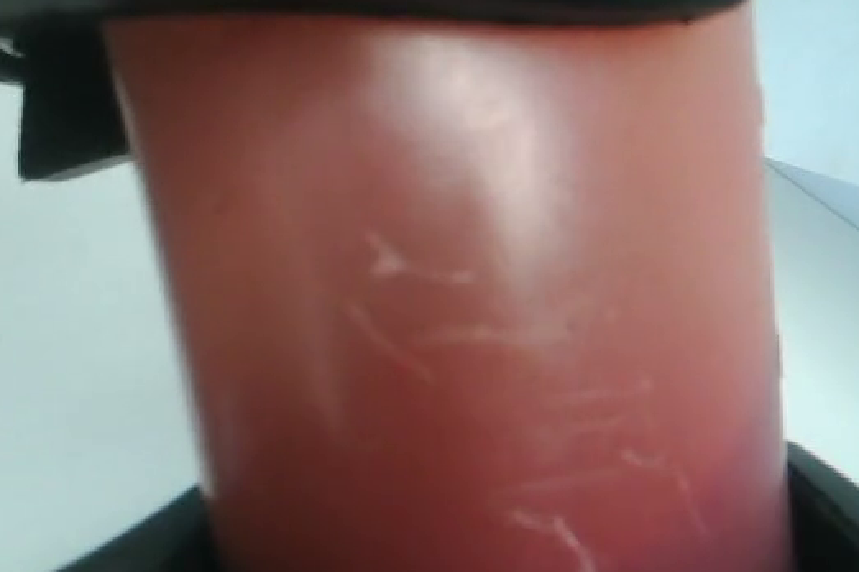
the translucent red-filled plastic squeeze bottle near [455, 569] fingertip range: 4.3 centimetres
